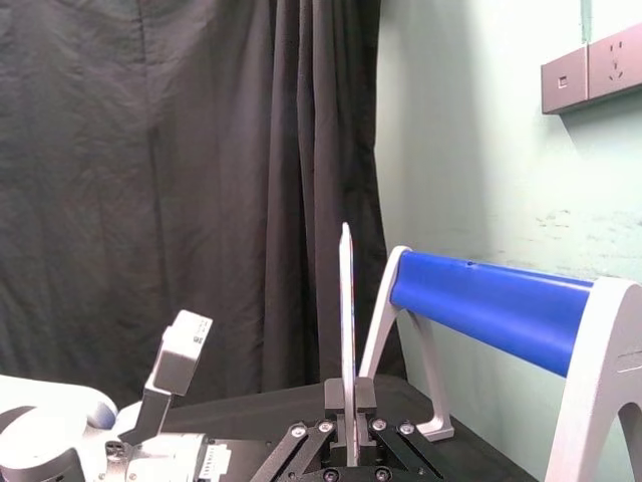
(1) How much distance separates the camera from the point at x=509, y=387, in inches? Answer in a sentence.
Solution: Seen from the camera, the point at x=509, y=387 lies at a depth of 33.8 in.
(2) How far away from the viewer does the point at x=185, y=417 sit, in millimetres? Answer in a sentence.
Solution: The camera is separated from the point at x=185, y=417 by 643 mm.
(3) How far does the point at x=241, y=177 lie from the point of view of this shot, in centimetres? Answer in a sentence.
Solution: From the viewpoint of this photo, the point at x=241, y=177 is 113.3 cm away.
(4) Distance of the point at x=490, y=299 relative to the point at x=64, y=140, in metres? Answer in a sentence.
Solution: distance from the point at x=64, y=140 to the point at x=490, y=299 is roughly 1.264 m
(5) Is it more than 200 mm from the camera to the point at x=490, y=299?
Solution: Yes
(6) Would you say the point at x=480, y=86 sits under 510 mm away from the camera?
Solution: No
